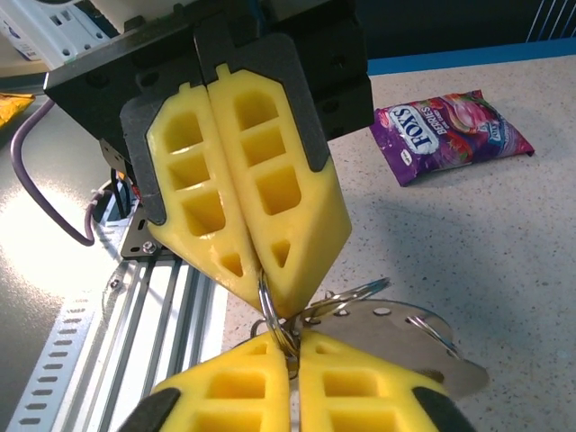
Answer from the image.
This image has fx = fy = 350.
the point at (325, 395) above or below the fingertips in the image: below
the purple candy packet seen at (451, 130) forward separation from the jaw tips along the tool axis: 14 inches
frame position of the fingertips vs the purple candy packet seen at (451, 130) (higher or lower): lower
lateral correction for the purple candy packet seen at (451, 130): right
